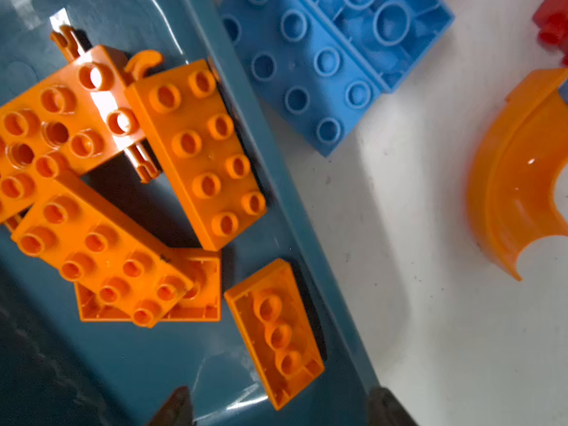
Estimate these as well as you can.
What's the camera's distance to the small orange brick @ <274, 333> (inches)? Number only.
5.5
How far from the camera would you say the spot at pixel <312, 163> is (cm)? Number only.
15.2
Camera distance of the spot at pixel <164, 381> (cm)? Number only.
17.9
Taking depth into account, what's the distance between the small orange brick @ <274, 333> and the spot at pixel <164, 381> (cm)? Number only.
8.4
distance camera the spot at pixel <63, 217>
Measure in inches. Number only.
4.7
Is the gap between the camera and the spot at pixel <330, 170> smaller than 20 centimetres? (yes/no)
yes
